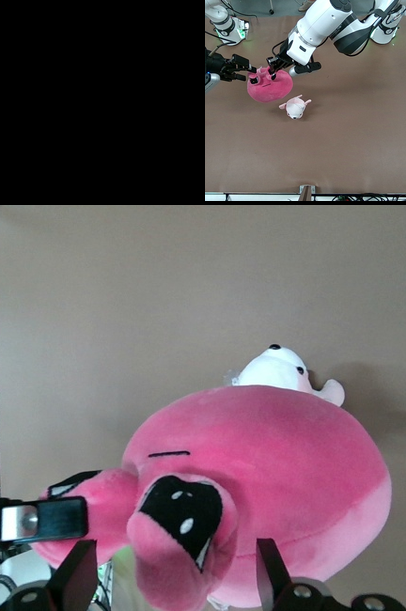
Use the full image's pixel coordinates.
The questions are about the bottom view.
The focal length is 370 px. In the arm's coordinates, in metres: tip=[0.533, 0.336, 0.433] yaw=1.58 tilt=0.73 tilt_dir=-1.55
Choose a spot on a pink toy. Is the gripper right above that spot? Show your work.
Pink toy: at (291, 465)
Going straight down, the gripper lands at: (176, 551)
Gap right in the picture ≈ 0.024 m
Gap up in the picture ≈ 0.032 m
Picture right, in the arm's axes = (cos(yaw), sin(yaw)) = (cos(1.58), sin(1.58)) = (-0.009, 1.000)
Picture up, in the arm's axes = (-sin(yaw), cos(yaw)) = (-1.000, -0.009)
Move = gap right × picture right + gap up × picture up = 0.024 × (-0.009, 1.000) + 0.032 × (-1.000, -0.009) = (-0.032, 0.024) m
Goal = tip + move = (0.533, 0.336) + (-0.032, 0.024) = (0.501, 0.360) m
Length of the move = √((-0.032)² + 0.024²) = 0.040 m
Lined up (within 0.02 m)? 0.040 ≥ 0.02, so no
